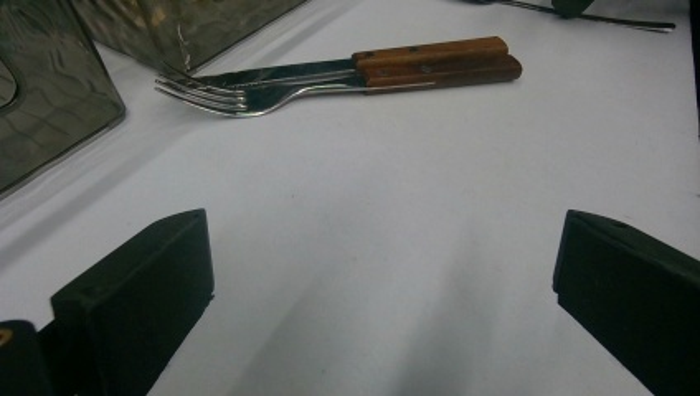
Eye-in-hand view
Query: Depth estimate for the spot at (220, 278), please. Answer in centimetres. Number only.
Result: 13.4
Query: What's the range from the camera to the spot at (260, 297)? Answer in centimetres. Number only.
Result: 13.0
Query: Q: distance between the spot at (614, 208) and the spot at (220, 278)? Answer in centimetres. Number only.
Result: 17.7
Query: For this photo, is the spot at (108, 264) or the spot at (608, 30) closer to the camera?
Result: spot at (108, 264)
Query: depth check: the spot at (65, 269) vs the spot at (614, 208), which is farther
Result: spot at (614, 208)
